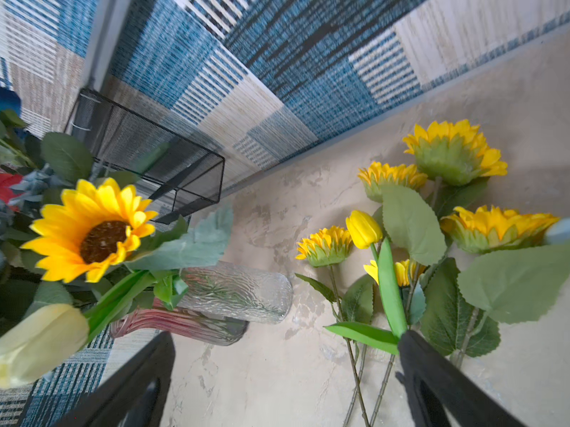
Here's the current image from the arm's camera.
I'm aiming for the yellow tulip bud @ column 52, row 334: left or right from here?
Looks like left.
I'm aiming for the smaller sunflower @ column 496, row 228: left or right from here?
Looks like right.
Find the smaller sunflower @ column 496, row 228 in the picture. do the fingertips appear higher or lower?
The fingertips are lower in the picture.
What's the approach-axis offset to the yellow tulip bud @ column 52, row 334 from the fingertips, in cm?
About 3.3 cm.
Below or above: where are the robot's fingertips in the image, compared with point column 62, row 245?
In the image, the robot's fingertips are below point column 62, row 245.
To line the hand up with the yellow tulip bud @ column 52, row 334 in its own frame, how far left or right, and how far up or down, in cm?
Shift 14.0 cm left and 3.6 cm down.
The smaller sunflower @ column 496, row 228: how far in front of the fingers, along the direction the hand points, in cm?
About 11.9 cm along the axis.
